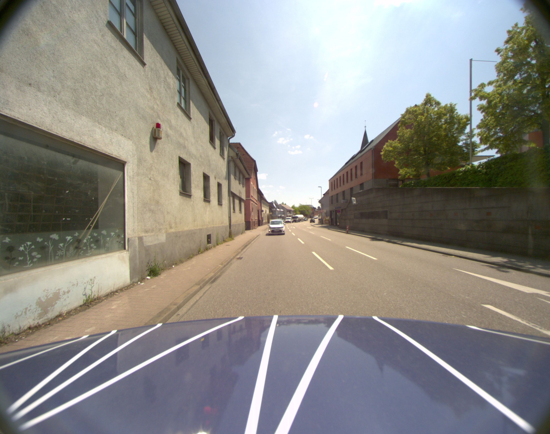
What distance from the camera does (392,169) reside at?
22151mm

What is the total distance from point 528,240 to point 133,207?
40.6ft

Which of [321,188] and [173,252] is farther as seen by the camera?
[321,188]

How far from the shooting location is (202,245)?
8.24m

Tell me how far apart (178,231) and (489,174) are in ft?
49.7

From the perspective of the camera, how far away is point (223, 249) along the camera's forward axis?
10.0 m

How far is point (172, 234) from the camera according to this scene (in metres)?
5.89

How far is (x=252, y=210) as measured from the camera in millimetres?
26512

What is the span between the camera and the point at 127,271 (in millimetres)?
4063

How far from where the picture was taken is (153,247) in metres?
4.92

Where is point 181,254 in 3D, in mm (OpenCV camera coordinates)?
(-3095, 1145, 6320)

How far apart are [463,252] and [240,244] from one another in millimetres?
11075

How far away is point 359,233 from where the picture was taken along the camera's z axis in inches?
765

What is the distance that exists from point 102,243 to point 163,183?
222 centimetres

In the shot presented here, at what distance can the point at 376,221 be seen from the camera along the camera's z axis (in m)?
17.3

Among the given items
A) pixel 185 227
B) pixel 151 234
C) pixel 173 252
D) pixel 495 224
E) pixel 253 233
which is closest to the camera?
pixel 151 234

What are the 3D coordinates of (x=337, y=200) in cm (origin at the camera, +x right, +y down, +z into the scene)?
(1142, -341, 3604)

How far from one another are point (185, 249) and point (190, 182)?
2.47 meters

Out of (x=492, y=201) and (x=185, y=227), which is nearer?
(x=185, y=227)

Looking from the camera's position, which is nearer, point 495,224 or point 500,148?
point 495,224

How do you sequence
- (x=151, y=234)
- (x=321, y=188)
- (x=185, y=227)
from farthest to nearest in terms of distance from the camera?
1. (x=321, y=188)
2. (x=185, y=227)
3. (x=151, y=234)

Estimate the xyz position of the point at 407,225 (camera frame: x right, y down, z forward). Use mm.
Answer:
(9001, 433, 13203)

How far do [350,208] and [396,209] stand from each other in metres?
9.39
